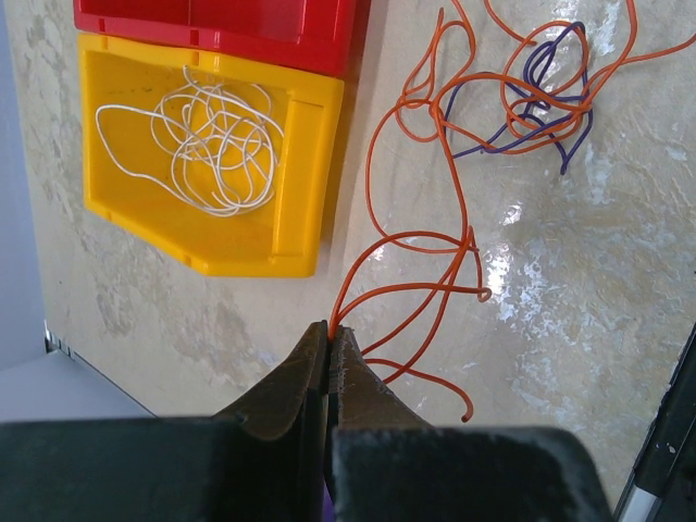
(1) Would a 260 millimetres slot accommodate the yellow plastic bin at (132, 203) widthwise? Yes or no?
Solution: Yes
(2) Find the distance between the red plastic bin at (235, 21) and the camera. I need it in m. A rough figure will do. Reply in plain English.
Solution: Measured from the camera, the red plastic bin at (235, 21) is 0.29 metres away.
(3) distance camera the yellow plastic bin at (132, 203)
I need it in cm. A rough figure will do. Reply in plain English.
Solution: Along the camera's viewing axis, the yellow plastic bin at (132, 203) is 31 centimetres out.
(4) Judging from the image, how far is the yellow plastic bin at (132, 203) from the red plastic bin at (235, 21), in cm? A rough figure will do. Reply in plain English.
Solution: Measured point to point, the yellow plastic bin at (132, 203) and the red plastic bin at (235, 21) are 15 centimetres apart.
